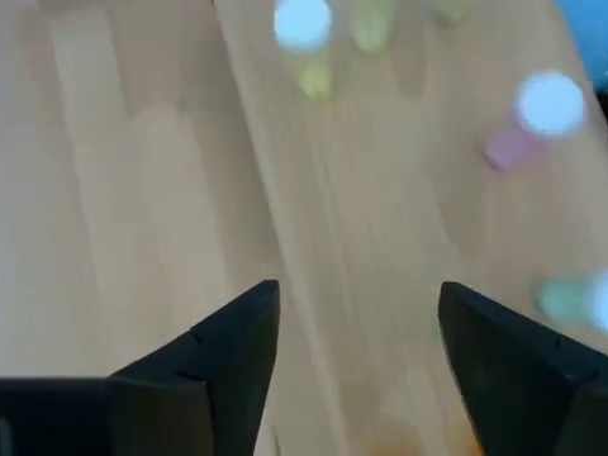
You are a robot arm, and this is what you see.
By how much, and which way, is the pink bottle near <549, 108> off to the side of the gripper?
The lateral offset of the pink bottle near <549, 108> from the gripper fingertips is 8.4 cm to the right.
Which way is the pale yellow-green bottle near <365, 38>, left or right of the gripper jaws?
Aligning the TCP with the pale yellow-green bottle near <365, 38> requires a shift to the right.
Quick one: depth of the pink bottle near <549, 108>?
The pink bottle near <549, 108> lies at roughly 17.0 cm from the camera.
